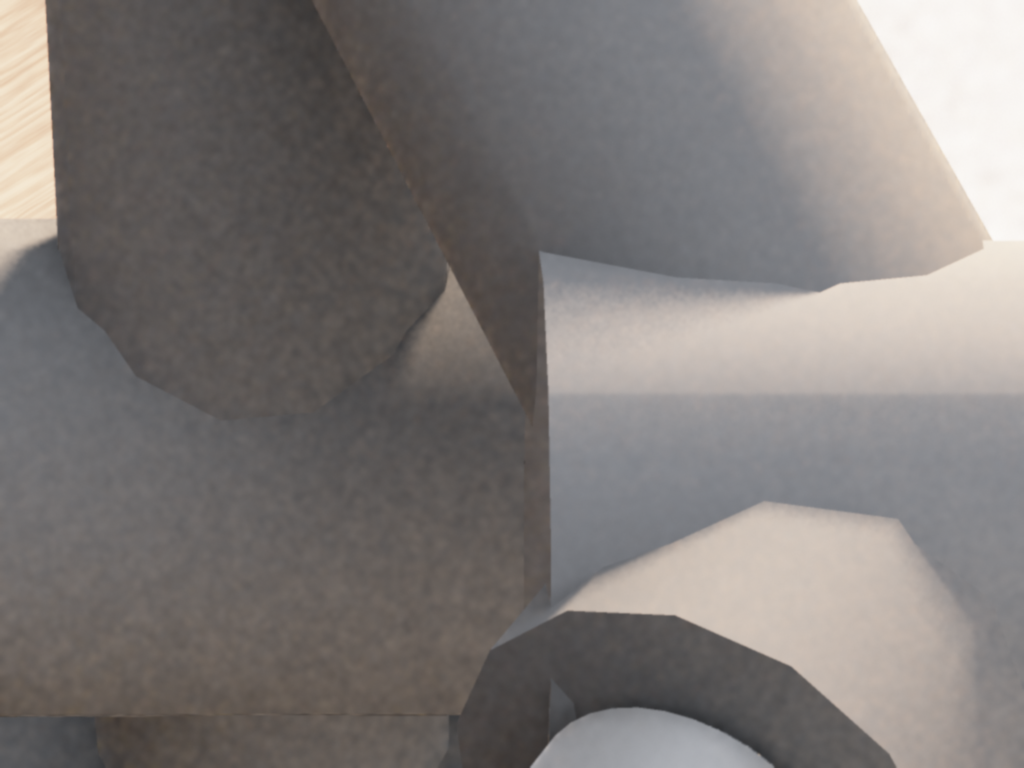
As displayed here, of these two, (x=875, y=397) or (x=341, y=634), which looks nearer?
(x=875, y=397)

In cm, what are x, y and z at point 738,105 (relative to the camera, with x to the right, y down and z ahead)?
(3.5, -4.3, 51.6)

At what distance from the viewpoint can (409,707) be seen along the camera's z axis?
681 mm

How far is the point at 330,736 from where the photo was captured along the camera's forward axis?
0.704 metres

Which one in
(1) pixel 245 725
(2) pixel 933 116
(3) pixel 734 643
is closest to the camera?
(3) pixel 734 643

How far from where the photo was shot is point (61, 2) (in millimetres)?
630

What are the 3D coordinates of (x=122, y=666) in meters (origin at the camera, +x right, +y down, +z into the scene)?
(-0.078, 0.056, 0.663)

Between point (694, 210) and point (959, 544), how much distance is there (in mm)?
68

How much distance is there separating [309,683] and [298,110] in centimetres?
12.2

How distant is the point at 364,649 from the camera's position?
2.170ft

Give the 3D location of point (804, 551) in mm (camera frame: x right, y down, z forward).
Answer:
(42, 24, 477)

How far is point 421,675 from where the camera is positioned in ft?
2.195

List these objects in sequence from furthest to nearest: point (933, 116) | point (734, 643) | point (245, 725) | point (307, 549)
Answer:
point (933, 116)
point (245, 725)
point (307, 549)
point (734, 643)

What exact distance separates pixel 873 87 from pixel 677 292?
5.3cm

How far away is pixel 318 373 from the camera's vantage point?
0.647m

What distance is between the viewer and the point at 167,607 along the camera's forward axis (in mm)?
655

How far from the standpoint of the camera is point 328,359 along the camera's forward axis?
64.6 cm

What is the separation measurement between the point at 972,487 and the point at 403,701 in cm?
21.7

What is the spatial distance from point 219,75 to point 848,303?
0.159m

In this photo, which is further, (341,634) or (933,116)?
(933,116)

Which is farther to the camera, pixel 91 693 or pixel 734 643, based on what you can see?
pixel 91 693

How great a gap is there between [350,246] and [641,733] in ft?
0.632

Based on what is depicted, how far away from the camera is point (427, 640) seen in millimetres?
661
